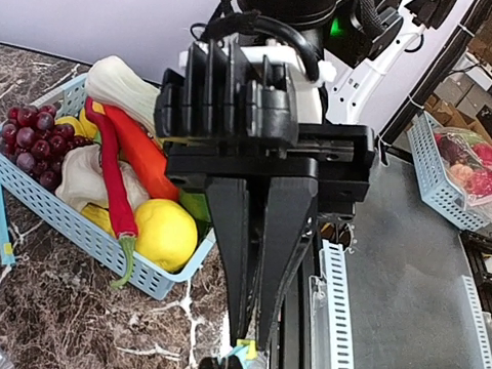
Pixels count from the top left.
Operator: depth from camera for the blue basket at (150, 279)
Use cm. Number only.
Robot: 35.9
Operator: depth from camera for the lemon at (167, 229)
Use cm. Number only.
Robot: 34.3
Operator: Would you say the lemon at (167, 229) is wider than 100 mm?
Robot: no
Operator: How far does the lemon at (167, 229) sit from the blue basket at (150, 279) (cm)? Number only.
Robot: 6.2
